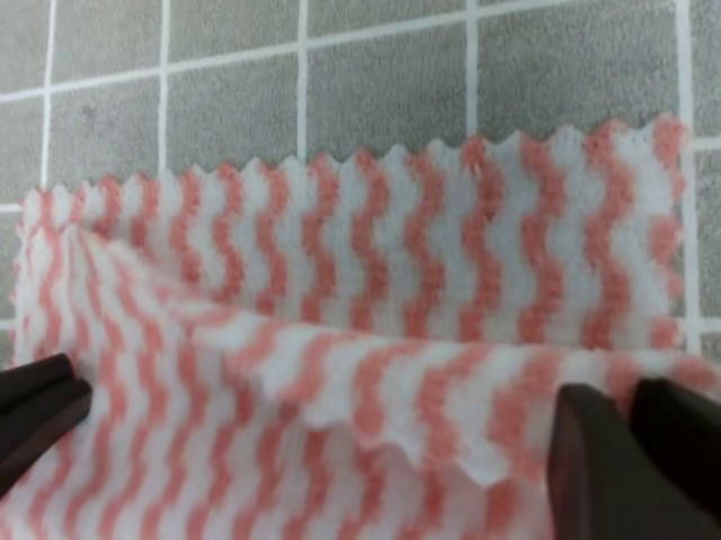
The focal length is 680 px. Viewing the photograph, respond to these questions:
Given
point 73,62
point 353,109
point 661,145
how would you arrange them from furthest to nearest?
point 73,62
point 353,109
point 661,145

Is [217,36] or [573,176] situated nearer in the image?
[573,176]

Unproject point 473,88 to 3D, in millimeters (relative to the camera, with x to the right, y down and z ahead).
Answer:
(31, -50, 169)

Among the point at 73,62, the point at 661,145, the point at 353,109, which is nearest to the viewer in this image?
the point at 661,145

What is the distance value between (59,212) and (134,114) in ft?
0.129

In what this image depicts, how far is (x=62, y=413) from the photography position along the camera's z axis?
0.625 ft

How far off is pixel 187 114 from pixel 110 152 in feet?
0.097

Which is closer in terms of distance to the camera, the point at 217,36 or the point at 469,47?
the point at 469,47

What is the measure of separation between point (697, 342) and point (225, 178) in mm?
126

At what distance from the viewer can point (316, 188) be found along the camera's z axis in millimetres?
182

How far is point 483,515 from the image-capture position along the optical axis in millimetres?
144

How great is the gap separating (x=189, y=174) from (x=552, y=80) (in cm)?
10.2

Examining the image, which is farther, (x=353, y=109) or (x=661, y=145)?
(x=353, y=109)

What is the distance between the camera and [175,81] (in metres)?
0.205

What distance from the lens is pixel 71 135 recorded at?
21.9 centimetres

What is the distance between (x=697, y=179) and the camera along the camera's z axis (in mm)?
148

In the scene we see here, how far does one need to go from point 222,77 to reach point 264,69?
14mm

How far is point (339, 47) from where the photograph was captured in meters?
0.184

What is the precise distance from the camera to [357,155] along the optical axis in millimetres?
180

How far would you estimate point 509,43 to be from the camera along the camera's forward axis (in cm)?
16.7

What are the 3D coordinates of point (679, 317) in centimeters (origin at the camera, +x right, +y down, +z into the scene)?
(7.1, 0.6, 14.7)

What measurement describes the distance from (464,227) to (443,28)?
0.169 feet

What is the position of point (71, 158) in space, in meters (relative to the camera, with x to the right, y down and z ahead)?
(-0.087, -0.042, 0.219)
